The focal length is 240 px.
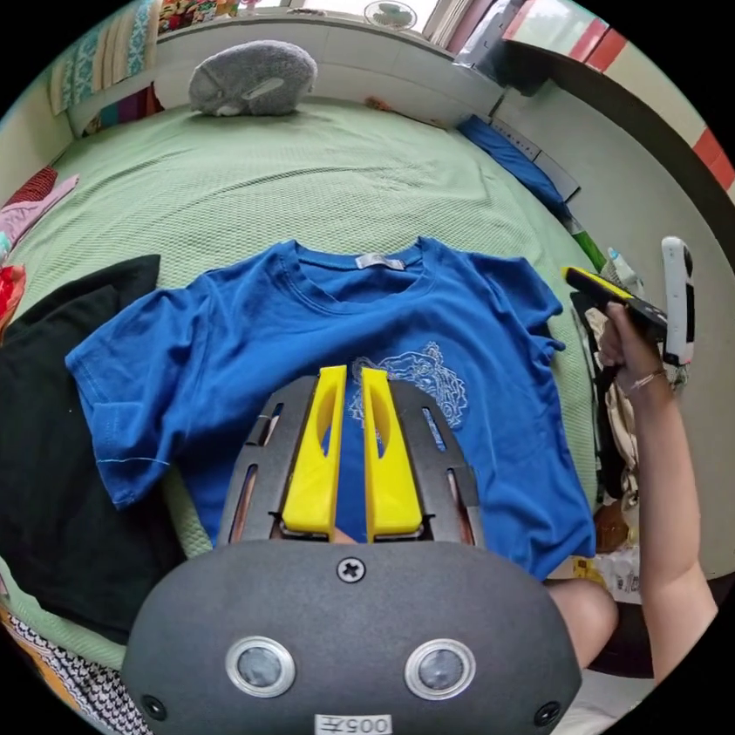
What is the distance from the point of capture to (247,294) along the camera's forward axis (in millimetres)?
239

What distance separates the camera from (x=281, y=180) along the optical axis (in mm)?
360

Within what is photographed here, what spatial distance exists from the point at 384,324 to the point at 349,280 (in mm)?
74

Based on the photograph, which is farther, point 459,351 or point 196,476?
point 459,351

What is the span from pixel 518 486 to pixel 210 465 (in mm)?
357

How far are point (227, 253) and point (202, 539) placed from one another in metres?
0.333

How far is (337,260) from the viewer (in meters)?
0.304

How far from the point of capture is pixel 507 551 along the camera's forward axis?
22.9 cm

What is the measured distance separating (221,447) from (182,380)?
2.71 inches

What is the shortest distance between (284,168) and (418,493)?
0.562 m

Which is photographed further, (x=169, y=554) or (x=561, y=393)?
(x=561, y=393)

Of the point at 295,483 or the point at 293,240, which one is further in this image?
the point at 293,240

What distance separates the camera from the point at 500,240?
47.7cm

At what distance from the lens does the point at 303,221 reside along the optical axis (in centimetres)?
32.9

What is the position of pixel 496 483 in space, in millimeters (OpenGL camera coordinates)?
(161, -139, -258)

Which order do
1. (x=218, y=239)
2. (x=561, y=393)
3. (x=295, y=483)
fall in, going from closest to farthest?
(x=295, y=483) → (x=218, y=239) → (x=561, y=393)

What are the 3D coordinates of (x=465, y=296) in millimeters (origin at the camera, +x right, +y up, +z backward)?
(144, 105, -341)

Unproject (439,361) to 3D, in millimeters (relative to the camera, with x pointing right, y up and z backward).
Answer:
(89, 8, -295)

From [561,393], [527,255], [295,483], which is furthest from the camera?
[527,255]

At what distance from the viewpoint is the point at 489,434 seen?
275mm

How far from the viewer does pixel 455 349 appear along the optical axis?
1.013ft

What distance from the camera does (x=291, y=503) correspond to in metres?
0.063

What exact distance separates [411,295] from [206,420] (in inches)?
10.84
